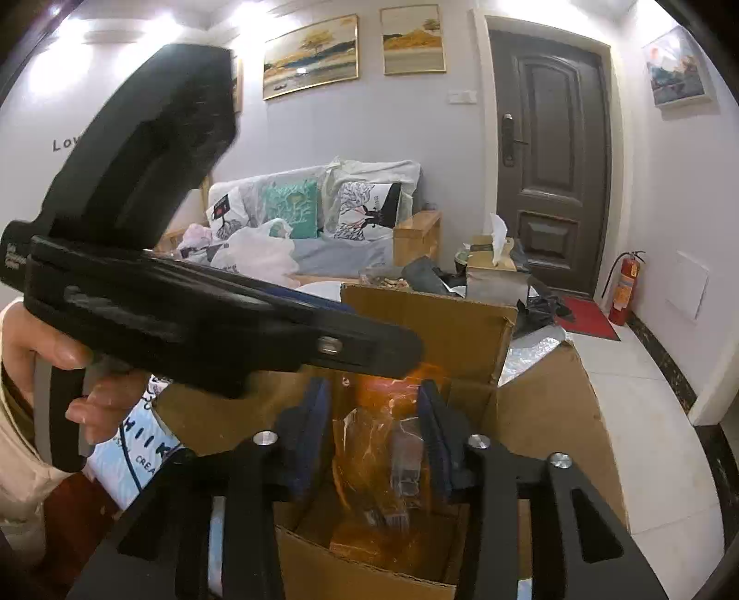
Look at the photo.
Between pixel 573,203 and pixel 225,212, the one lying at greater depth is pixel 225,212.
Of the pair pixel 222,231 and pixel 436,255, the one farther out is pixel 222,231.
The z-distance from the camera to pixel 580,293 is 5.7 ft.
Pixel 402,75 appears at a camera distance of 4.3 ft.
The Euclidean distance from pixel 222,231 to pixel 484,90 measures 6.8 ft.
